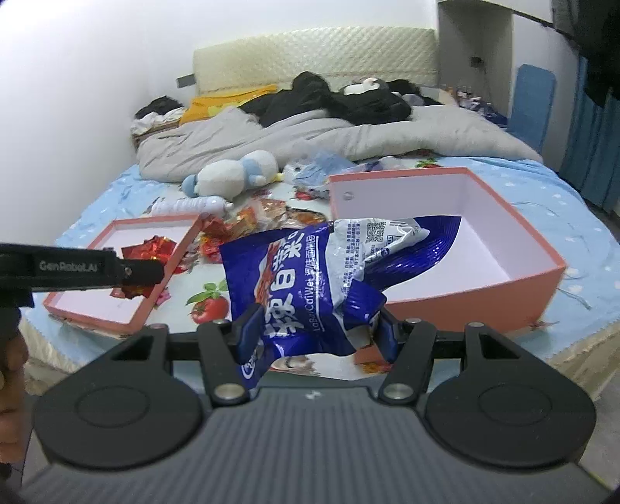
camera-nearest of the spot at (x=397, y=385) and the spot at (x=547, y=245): the spot at (x=397, y=385)
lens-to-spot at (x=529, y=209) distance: 59 cm
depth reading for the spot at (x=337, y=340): 12 cm
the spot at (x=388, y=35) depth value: 161 cm
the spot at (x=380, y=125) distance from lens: 91 cm
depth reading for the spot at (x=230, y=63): 176 cm
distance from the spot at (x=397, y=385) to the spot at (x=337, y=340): 6 cm
